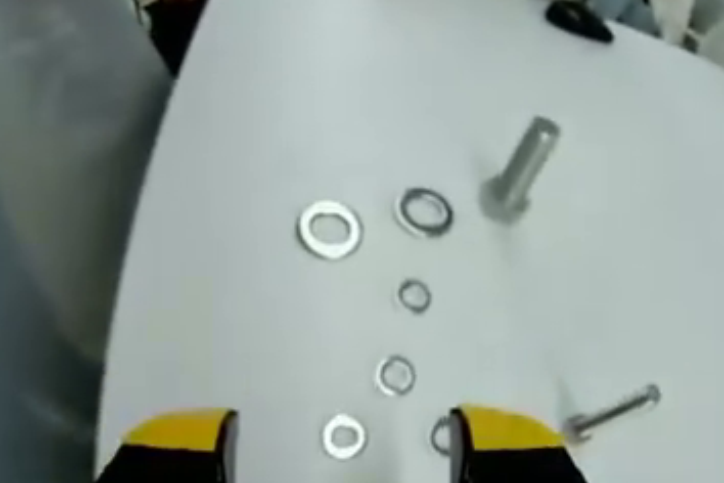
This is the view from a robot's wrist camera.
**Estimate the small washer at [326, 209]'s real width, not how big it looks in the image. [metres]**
0.034 m

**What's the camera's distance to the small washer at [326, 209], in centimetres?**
24.2 cm

